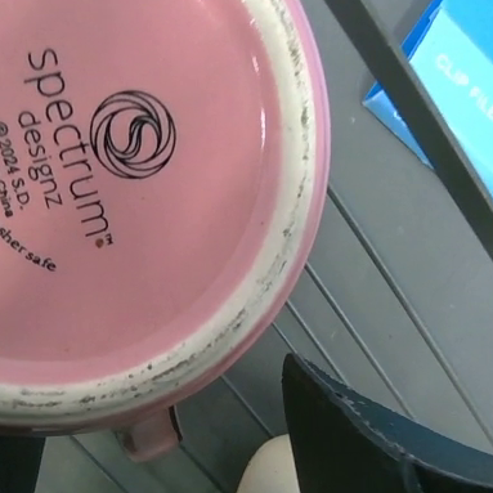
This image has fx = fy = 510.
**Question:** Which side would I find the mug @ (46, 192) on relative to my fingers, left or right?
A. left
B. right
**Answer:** A. left

